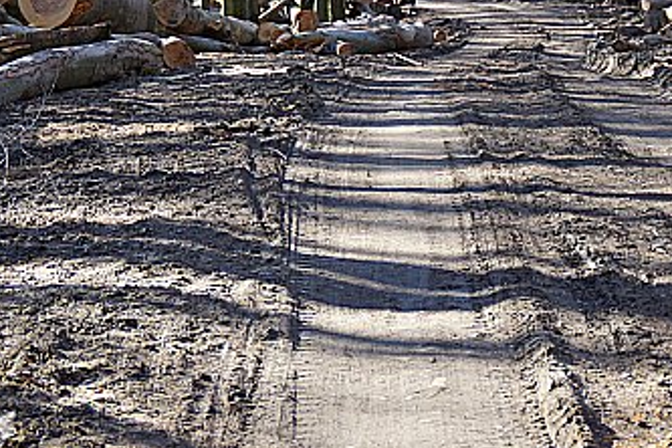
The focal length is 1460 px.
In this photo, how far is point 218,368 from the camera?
17.9ft

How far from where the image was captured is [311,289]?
6.60 metres

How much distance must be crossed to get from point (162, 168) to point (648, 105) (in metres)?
5.15

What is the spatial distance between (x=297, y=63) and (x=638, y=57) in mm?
4252

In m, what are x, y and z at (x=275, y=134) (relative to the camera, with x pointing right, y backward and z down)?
(-0.46, -11.29, -0.69)

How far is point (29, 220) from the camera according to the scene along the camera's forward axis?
8125 millimetres

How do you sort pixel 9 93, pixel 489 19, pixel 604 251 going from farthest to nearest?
1. pixel 489 19
2. pixel 9 93
3. pixel 604 251

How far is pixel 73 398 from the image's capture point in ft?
16.8

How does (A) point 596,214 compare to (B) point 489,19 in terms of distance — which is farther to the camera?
(B) point 489,19

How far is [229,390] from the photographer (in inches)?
205

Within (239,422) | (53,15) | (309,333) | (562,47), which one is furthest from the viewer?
(562,47)

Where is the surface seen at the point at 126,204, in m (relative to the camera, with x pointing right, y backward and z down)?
(-1.20, -8.52, -0.11)

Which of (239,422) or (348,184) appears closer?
(239,422)

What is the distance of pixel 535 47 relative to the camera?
2080cm

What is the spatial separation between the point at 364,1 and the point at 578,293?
23.6 meters

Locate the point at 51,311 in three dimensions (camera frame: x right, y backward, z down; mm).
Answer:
(-1175, -6221, 360)

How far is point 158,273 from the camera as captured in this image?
686 centimetres

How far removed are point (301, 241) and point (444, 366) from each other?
2.30 meters

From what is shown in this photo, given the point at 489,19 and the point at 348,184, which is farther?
the point at 489,19

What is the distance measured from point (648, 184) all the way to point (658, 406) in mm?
4084

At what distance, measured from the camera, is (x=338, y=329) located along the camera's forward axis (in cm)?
595

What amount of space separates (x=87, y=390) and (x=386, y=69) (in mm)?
13273

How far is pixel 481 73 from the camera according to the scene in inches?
658
